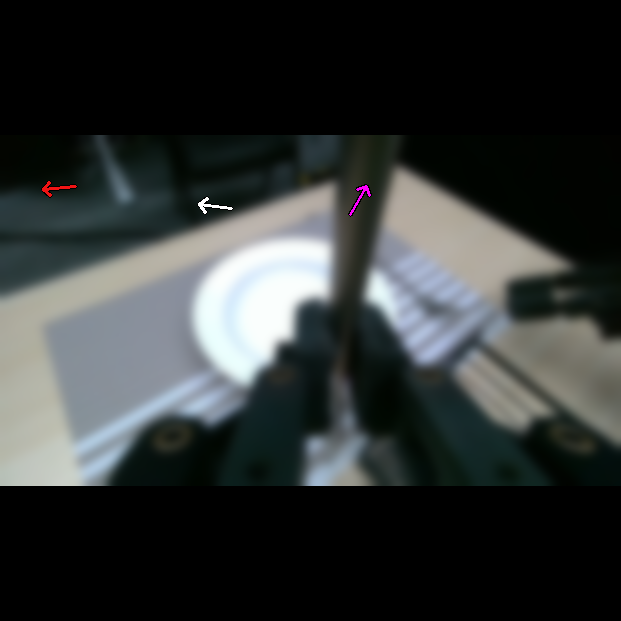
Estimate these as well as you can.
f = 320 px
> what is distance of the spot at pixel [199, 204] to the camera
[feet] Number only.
5
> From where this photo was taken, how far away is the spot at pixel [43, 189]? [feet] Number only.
5
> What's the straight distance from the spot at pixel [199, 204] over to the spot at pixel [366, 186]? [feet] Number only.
5
